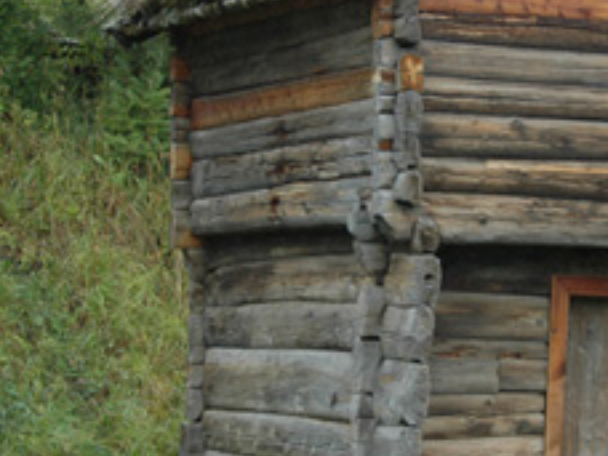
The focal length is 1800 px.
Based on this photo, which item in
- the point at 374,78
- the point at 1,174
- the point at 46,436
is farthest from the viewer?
the point at 1,174

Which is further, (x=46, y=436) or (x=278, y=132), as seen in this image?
(x=46, y=436)

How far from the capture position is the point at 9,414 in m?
19.7

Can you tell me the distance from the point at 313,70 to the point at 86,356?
8.49m

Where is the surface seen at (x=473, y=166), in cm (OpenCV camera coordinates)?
(115, -42, 1222)

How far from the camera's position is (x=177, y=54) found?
15072 millimetres

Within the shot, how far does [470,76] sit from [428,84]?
32 centimetres

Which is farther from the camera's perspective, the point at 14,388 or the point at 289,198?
the point at 14,388

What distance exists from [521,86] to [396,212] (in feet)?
4.27

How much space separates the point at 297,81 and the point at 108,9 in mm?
2631

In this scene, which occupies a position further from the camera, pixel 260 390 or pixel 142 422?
pixel 142 422

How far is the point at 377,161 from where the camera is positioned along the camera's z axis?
39.7ft

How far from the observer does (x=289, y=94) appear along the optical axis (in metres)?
13.5

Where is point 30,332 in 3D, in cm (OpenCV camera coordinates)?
(-313, 120, 2124)

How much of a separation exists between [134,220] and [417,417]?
11035 mm

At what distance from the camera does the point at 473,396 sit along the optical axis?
12615 mm

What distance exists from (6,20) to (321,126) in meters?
12.2

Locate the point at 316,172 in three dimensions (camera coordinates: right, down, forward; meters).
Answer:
(0.09, -0.40, 12.99)

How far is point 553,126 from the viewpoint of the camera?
12386mm

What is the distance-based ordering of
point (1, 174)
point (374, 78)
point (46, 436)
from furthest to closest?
point (1, 174)
point (46, 436)
point (374, 78)

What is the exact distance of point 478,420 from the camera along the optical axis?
12.6 meters

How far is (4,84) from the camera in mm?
23969

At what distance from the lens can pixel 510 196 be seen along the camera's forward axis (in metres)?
12.3
